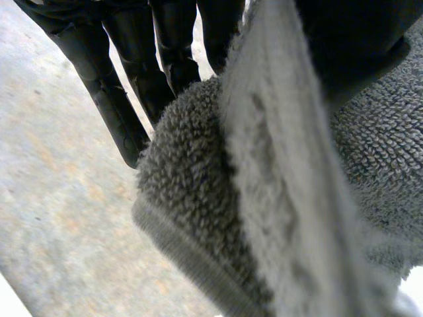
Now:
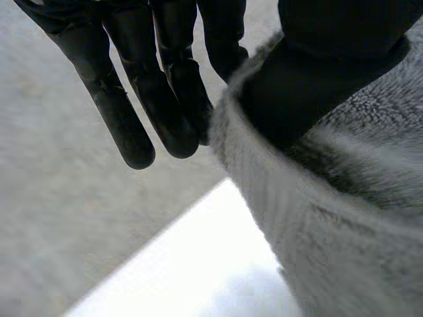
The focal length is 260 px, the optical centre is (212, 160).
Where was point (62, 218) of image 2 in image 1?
[141, 296]
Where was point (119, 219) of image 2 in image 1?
[186, 298]
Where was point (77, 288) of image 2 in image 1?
out of view
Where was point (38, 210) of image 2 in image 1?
[124, 289]
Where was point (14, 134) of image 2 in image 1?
[111, 228]
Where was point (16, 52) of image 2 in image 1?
[116, 167]
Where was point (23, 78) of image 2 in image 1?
[119, 186]
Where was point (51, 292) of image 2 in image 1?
out of view
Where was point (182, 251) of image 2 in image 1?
out of view
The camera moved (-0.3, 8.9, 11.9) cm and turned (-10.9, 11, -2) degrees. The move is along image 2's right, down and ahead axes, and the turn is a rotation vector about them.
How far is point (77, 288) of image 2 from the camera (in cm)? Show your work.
Match in image 1: out of view, so can't triangulate
Depth ≈ 53.8 cm
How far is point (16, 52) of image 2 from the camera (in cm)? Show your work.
Match in image 1: (116, 167)
Lens distortion: small
With the camera's turn undone = (116, 167) rotated by (10.9, -11, 2) degrees = (53, 111)
Shift in y = 111 - 52 = 59 px
Pixels from centre = 111 - 160 = -49 px
Depth = (focal length · move down - pixels from centre · move ahead) / shift = (260 · 8.9 - (-49) · 11.9) / 59 = (2314 - (-583.1)) / 59 = 2897.1 / 59 = 49.1 cm
